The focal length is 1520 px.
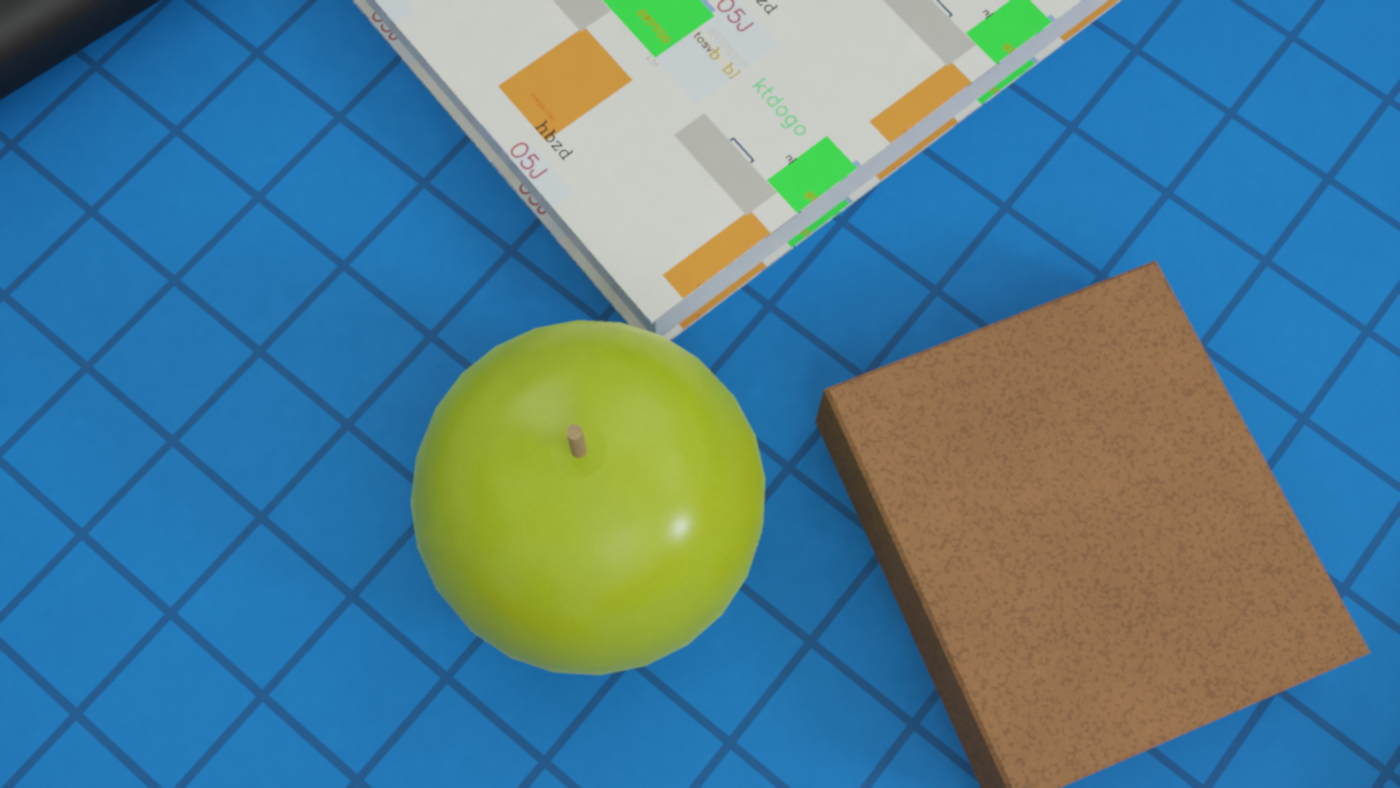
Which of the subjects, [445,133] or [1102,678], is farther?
[445,133]

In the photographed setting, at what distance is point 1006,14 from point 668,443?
13.1 centimetres

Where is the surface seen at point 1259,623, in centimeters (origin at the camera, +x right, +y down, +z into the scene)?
(10.0, 4.1, 27.2)

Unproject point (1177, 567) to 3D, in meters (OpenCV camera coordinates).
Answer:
(0.086, 0.031, 0.275)

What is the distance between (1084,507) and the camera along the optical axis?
0.913ft

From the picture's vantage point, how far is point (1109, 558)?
0.903 feet

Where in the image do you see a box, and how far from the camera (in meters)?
[1082,533], 0.277 meters

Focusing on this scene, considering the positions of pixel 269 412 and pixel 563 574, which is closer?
pixel 563 574

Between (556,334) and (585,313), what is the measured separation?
5.3 centimetres

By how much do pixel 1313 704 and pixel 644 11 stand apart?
0.19 m

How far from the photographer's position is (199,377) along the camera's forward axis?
308mm

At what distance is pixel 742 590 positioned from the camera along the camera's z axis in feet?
0.97

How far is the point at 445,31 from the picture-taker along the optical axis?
31.4 cm

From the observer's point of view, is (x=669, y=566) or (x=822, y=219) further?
(x=822, y=219)

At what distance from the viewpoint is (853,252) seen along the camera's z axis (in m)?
0.32

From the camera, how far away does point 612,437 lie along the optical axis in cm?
24.5

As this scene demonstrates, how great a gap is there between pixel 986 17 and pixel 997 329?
7.1 cm

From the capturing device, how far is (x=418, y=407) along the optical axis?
0.31 m
